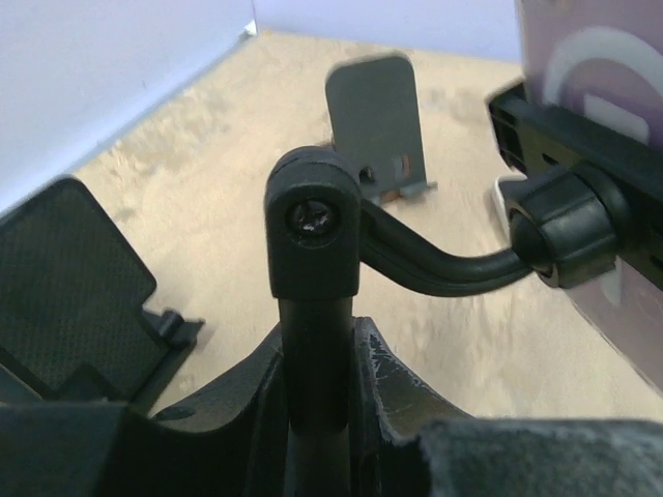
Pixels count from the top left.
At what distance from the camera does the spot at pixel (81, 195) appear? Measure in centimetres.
It's roughly 19.1 centimetres from the lens.
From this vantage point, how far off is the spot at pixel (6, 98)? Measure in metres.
Estimated at 0.340 metres.
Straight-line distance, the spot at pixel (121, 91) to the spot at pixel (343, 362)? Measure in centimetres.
Approximately 44.3 centimetres.
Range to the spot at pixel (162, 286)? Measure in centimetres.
The depth is 27.8 centimetres.
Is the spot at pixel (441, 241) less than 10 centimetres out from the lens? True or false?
False
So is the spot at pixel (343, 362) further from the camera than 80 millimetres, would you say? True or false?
True
